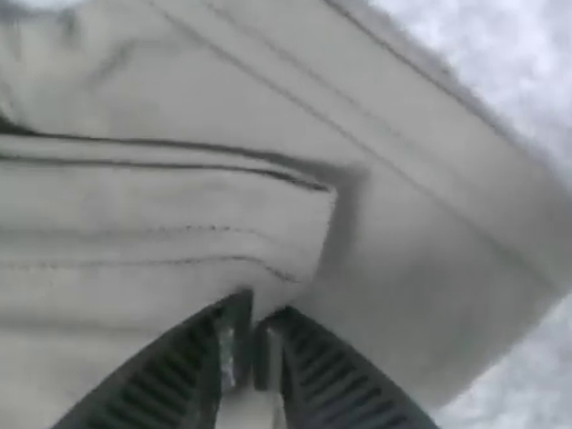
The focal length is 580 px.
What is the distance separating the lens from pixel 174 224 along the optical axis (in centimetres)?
12.8

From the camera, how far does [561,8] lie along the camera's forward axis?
11.7 cm

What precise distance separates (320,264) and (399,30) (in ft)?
0.173

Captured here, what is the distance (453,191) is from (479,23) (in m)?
0.034

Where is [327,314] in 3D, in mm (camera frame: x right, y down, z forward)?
(10, 24, 137)

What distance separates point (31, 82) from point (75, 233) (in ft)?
0.108

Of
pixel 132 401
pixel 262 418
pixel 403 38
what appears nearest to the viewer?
pixel 132 401

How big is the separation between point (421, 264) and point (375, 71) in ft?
0.146

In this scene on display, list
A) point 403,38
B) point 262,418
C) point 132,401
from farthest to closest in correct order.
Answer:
1. point 262,418
2. point 403,38
3. point 132,401

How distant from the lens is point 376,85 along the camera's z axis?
11.7 cm

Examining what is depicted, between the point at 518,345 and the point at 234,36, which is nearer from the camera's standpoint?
the point at 234,36

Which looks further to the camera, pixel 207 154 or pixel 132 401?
pixel 207 154

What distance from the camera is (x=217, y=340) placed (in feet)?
0.386

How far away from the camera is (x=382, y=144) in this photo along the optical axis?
12.1 cm

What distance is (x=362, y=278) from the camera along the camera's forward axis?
0.133 m

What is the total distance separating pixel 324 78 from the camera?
11.7 cm

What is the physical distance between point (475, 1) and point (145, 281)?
9.2 cm

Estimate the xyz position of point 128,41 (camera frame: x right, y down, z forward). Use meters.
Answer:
(-0.031, -0.034, 0.115)

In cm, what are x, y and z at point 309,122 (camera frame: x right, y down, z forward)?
(0.5, -1.9, 12.1)

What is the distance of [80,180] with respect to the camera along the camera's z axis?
0.124 meters

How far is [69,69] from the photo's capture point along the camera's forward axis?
0.116 meters

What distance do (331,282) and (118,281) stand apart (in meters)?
0.049
